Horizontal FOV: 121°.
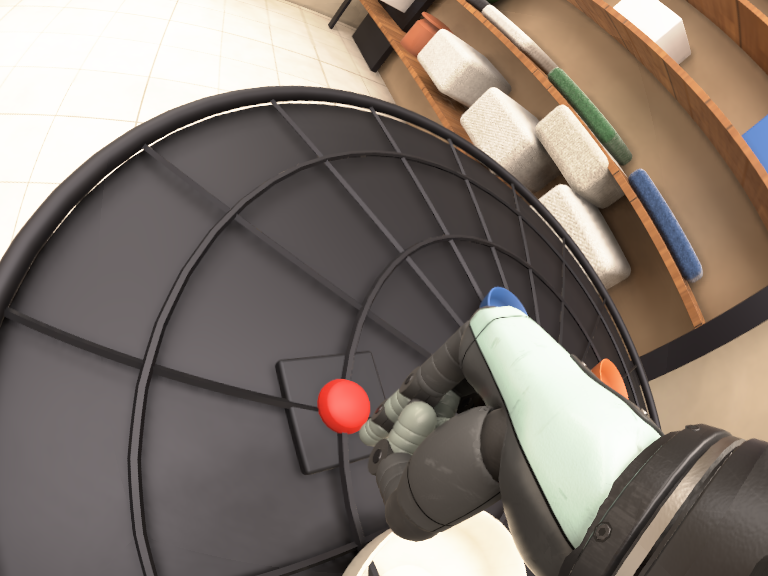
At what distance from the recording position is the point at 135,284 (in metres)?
0.257

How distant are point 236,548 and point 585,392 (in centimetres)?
26.3

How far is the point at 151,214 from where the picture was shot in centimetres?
29.3

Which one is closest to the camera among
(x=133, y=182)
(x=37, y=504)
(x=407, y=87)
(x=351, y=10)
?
(x=37, y=504)

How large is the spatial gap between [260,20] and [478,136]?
7.096ft

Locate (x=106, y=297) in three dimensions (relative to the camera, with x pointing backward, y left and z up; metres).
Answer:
(-0.236, 0.225, -0.008)

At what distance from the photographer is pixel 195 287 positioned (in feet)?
0.954

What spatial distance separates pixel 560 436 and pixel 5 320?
344 millimetres

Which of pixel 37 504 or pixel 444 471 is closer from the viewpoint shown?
pixel 444 471

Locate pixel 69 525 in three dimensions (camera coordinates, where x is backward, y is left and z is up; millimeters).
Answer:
(-142, 212, -160)

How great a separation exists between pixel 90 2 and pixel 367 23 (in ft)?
8.254

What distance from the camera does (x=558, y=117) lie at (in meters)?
1.324

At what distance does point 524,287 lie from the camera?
2.119 feet

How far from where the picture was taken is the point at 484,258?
60.5 cm

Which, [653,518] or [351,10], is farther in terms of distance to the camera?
[351,10]

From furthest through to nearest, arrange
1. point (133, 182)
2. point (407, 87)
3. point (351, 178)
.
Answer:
point (407, 87) → point (351, 178) → point (133, 182)

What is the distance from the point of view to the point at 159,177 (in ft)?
1.031

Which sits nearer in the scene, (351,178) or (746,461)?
(746,461)

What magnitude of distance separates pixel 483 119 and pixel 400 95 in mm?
1402

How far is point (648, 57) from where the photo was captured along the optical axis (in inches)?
42.96

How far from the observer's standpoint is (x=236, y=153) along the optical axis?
392mm

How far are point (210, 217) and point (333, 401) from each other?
21.5 centimetres

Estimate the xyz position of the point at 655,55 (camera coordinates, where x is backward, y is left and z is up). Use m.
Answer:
(-0.981, -1.110, 0.950)
